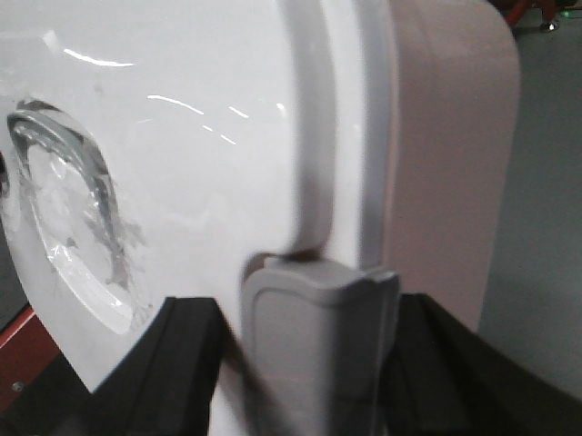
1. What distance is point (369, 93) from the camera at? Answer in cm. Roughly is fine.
~9 cm.
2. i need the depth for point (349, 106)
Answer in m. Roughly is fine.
~0.09 m.
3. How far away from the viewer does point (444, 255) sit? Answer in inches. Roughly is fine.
~5 in.
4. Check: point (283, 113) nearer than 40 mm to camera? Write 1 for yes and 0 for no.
0
